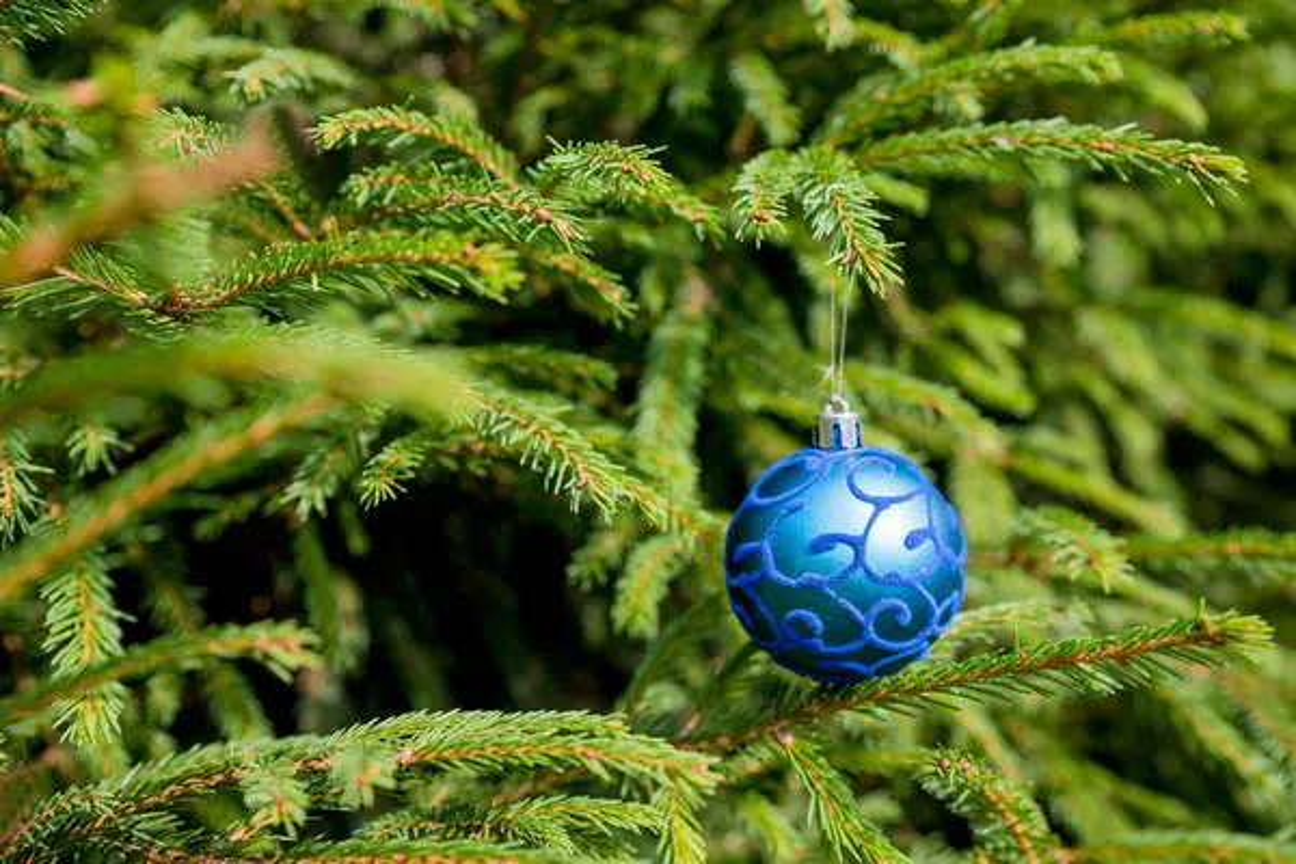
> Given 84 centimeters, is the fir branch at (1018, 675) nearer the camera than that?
yes
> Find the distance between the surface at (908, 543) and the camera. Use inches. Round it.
15 inches
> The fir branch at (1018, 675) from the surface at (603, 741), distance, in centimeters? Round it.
11 centimeters
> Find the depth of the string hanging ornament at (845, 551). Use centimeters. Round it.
39 centimeters
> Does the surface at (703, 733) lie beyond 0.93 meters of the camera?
no
